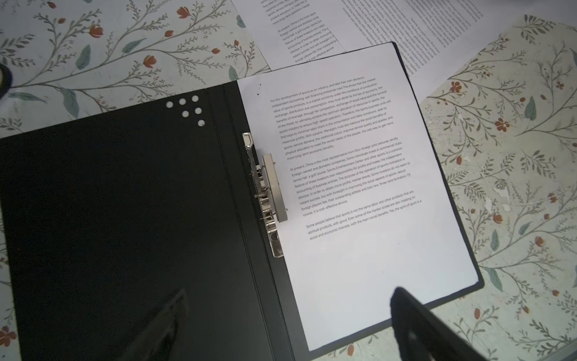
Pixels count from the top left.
In camera coordinates, the metal clip at (269, 188) has a depth of 23 centimeters.
The depth of point (381, 173) is 25 centimeters.
The camera depth at point (139, 13) is 26 centimeters.
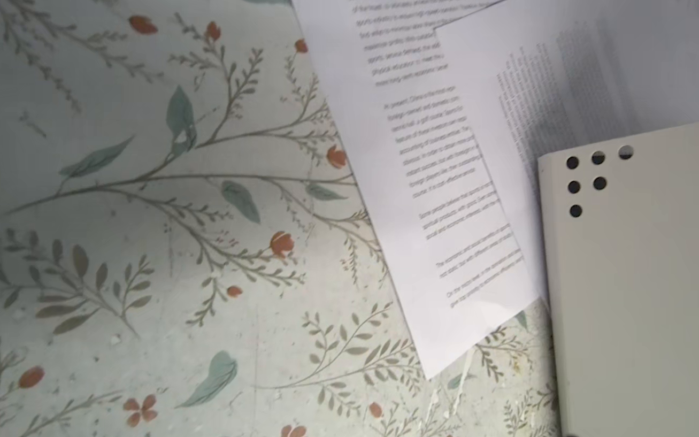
In camera coordinates, the files at (409, 97) have a depth of 22 centimeters.
The depth of point (89, 83) is 17 centimeters.
The camera depth at point (335, 346) is 19 centimeters.
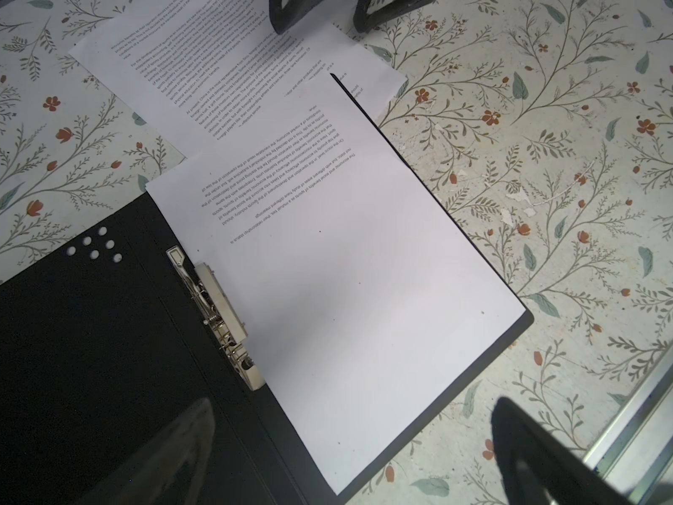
In camera coordinates, point (351, 340) has a depth of 24 centimeters.
The depth of the metal clip at (217, 314) is 24 centimeters.
The camera depth at point (669, 450) is 22 centimeters.
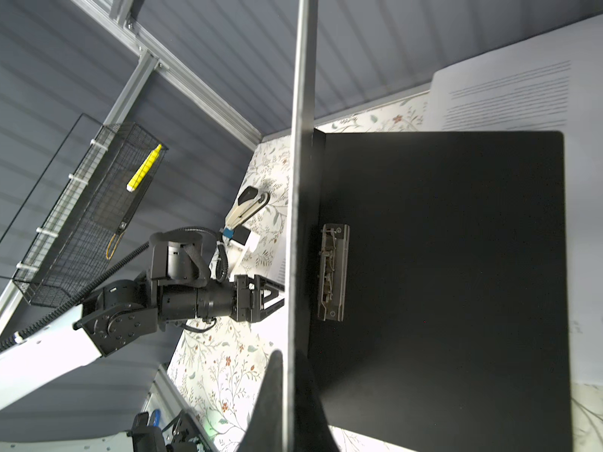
In camera coordinates, point (191, 112) has a depth of 75 centimeters.
The depth of point (46, 294) is 53 centimeters.
The camera depth at point (462, 361) is 21 centimeters.
